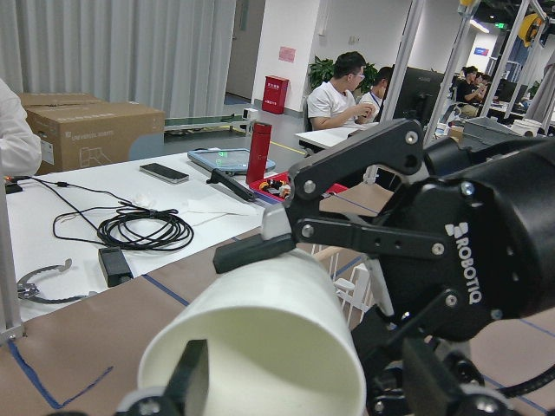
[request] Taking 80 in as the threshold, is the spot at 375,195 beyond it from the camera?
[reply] No.
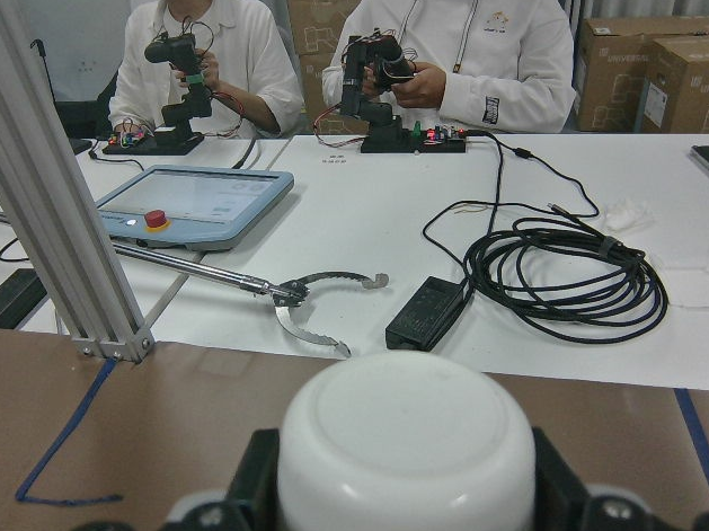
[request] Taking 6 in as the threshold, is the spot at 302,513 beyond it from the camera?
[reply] No.
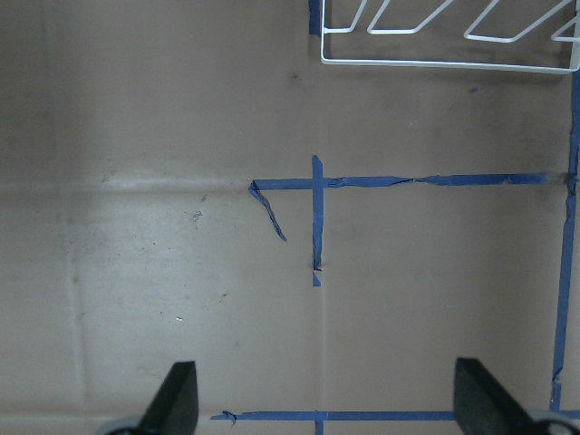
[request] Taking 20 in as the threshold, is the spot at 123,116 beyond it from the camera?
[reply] No.
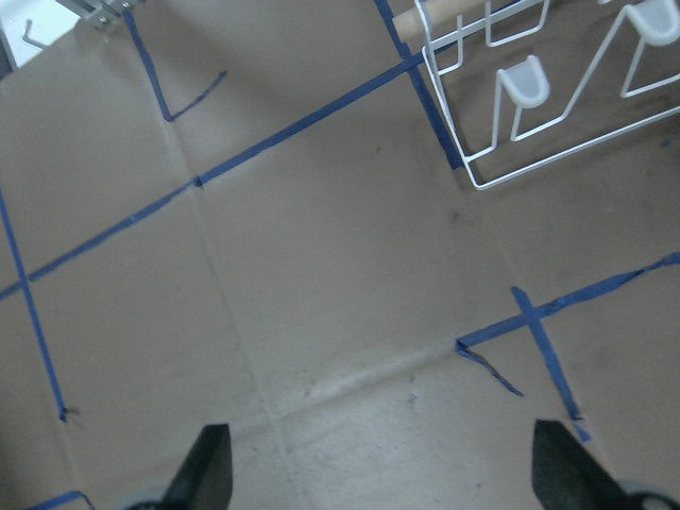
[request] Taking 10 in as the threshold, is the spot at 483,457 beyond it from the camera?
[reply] Yes.
